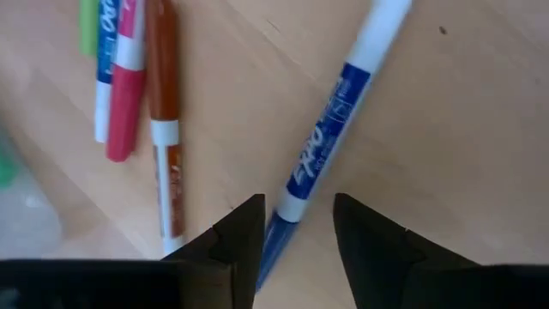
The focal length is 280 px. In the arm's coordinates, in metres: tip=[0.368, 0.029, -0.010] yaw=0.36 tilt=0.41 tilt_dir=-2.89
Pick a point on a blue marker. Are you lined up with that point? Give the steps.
Blue marker: pixel (322, 146)
Spot straight below the gripper: (302, 205)
Offset right in the image ~ 0.007 m
Offset up in the image ~ 0.025 m
Image right, in the arm's axes = (cos(yaw), sin(yaw)) = (cos(0.36), sin(0.36)) = (0.936, 0.352)
Image up, in the arm's axes = (-sin(yaw), cos(yaw)) = (-0.352, 0.936)
Move = offset right * image right + offset up * image up = 0.007 * (0.936, 0.352) + 0.025 * (-0.352, 0.936) = (-0.002, 0.026) m
New position = tip + move = (0.368, 0.029) + (-0.002, 0.026) = (0.366, 0.055) m
Distance to move = sqrt((-0.002)**2 + 0.026**2) = 0.026 m
Lined up (within 0.02 m)? 0.026 >= 0.02, so no
